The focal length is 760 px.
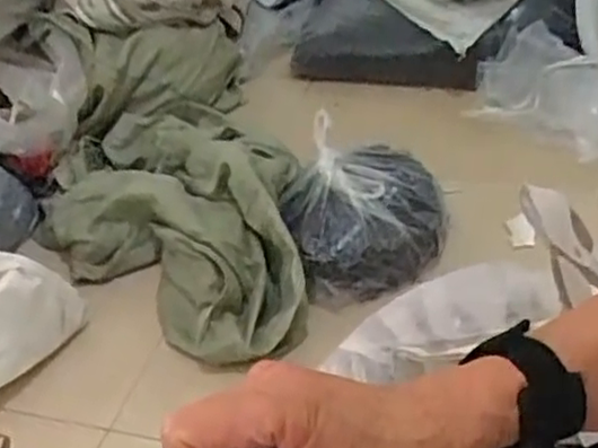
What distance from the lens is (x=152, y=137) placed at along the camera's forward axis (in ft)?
4.472

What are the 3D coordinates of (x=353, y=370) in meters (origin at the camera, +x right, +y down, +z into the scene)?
(0.061, 0.162, 0.842)

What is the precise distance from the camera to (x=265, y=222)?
111.0 centimetres

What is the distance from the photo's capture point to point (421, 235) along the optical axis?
3.596 feet

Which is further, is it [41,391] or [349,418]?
[41,391]

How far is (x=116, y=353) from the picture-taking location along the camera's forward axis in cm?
115.0

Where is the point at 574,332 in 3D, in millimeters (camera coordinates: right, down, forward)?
(131, 51, 353)

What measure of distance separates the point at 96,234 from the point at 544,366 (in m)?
1.004

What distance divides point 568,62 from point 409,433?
1.097 m

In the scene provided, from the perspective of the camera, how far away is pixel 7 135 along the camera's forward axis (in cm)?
125.5

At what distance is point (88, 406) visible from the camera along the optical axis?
1054 mm

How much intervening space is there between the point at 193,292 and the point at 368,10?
0.673m

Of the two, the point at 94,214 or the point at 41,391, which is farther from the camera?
the point at 94,214

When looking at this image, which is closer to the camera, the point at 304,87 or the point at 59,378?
the point at 59,378

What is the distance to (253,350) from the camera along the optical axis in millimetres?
1031

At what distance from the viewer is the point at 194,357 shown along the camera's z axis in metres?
1.072

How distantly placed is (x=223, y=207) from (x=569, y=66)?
621 mm

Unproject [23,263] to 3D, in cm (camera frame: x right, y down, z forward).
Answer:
(-37.5, 5.4, 107.3)

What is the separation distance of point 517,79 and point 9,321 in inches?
35.62

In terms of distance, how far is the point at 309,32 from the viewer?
63.68 inches

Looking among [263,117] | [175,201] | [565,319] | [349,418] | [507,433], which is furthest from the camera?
[263,117]

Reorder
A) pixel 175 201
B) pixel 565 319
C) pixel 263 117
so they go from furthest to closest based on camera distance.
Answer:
pixel 263 117, pixel 175 201, pixel 565 319

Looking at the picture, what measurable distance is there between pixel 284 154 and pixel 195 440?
0.945 metres
